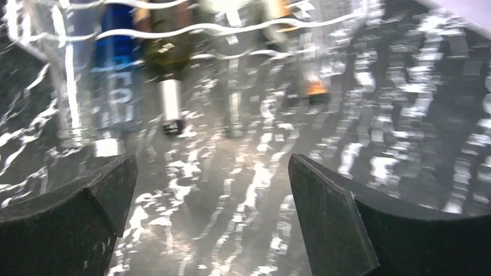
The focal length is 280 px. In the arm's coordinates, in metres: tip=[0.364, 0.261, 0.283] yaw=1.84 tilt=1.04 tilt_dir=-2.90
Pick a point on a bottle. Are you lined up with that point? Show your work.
Bottle: pixel (166, 51)
Where the gripper would land if lowered straight down: (203, 166)
Offset right in the image ≈ -0.049 m
Offset up in the image ≈ 0.145 m
Image right, in the arm's axes = (cos(yaw), sin(yaw)) = (cos(1.84), sin(1.84)) = (-0.266, 0.964)
Image up, in the arm's axes = (-sin(yaw), cos(yaw)) = (-0.964, -0.266)
Move = offset right × image right + offset up × image up = -0.049 × (-0.266, 0.964) + 0.145 × (-0.964, -0.266) = (-0.127, -0.086) m
New position = tip + move = (0.364, 0.261) + (-0.127, -0.086) = (0.237, 0.175) m
Length of the move = √((-0.127)² + (-0.086)²) = 0.153 m
Lined up (within 0.02 m)? 0.153 ≥ 0.02, so no
